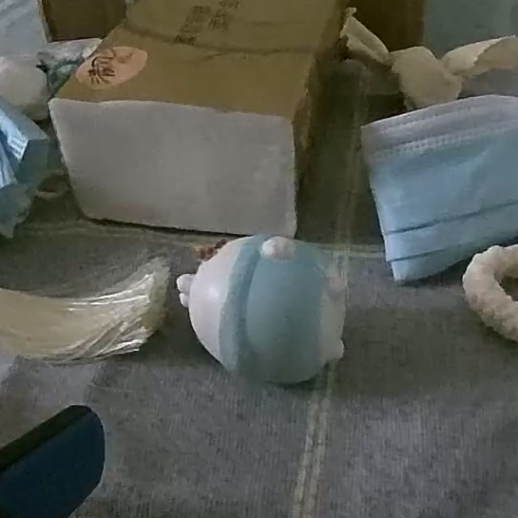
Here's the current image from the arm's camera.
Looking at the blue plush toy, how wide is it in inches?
About 2 inches across.
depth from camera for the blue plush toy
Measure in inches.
8 inches.
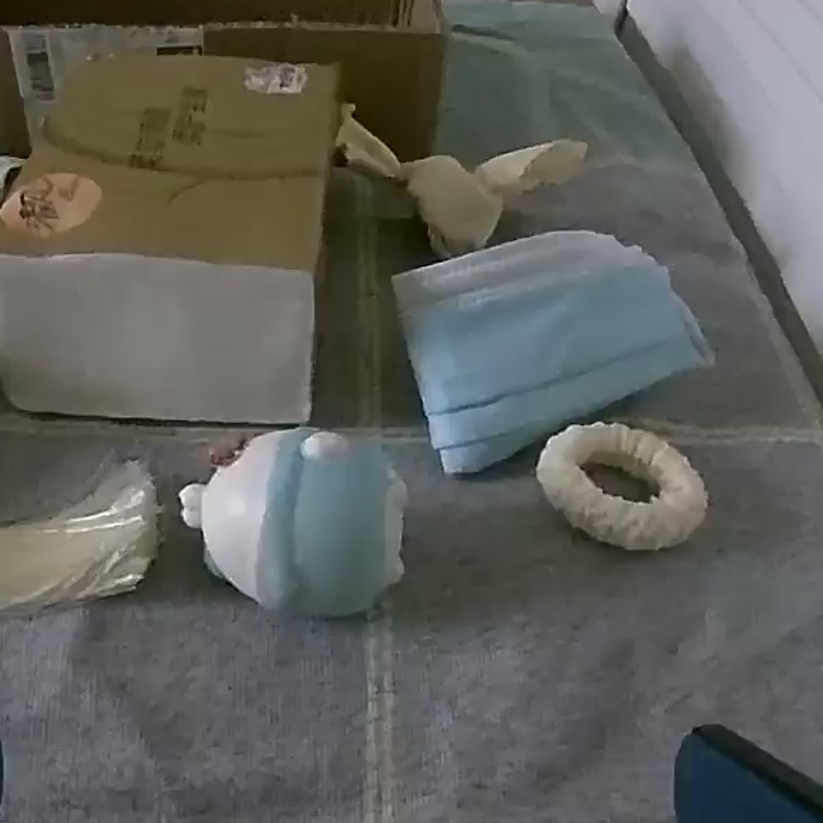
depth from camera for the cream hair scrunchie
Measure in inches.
12 inches.
